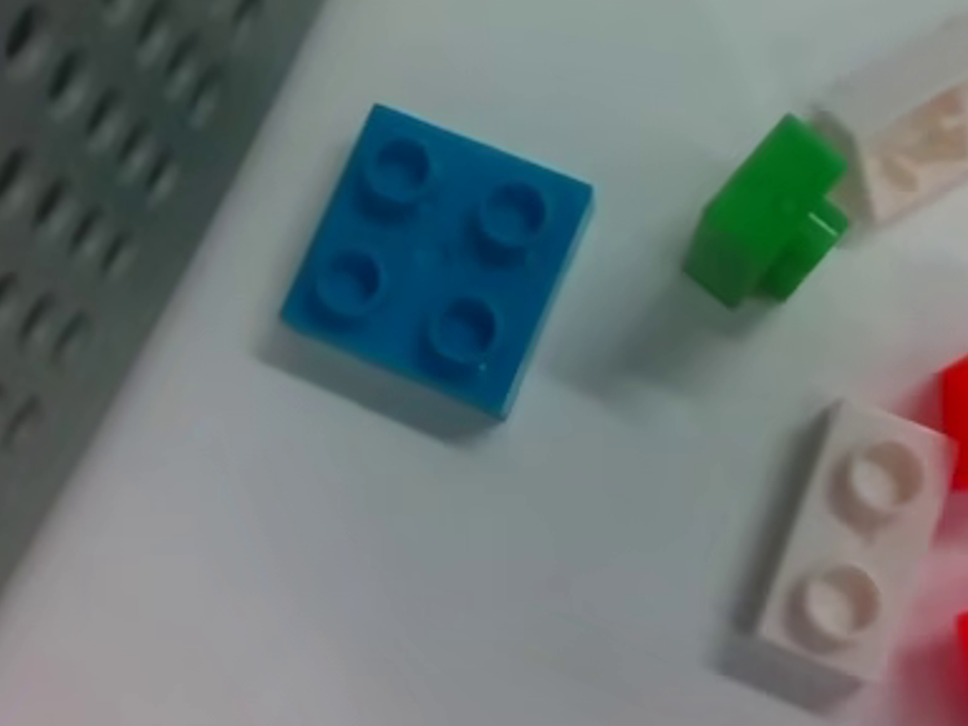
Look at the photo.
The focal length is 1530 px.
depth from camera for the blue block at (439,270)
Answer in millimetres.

The depth is 194 millimetres.

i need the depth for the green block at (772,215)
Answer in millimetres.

Its depth is about 172 millimetres.

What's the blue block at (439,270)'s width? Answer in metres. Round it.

Probably around 0.03 metres.

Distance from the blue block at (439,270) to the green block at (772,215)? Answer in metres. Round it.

0.04 metres or so.

